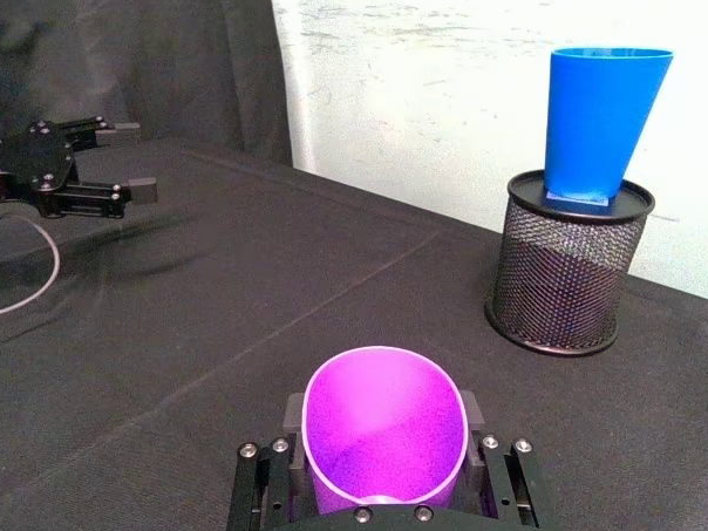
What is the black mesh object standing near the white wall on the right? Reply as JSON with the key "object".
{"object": "black mesh container"}
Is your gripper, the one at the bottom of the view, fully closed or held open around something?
It is held open around a cup.
Compute the norm of the vector from the purple cup at (383, 430) to point (465, 5). (Unit: millimeters) Tell me briefly.
approx 687 millimeters
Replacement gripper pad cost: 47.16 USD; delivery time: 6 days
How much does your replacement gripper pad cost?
47.16 USD
I need to know which of point (675, 390) and point (465, 5) is farther from the camera. Tell me briefly.
It would be point (465, 5).
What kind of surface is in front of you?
It is a flat surface covered in dark cloth.
From this vantage point, how far off is point (458, 163) in millimeters? Tell me briefly.
The depth is 788 millimeters.
Quick sanity check: the purple cup at (383, 430) more than 100 millimeters out from the camera? Yes or no?
yes
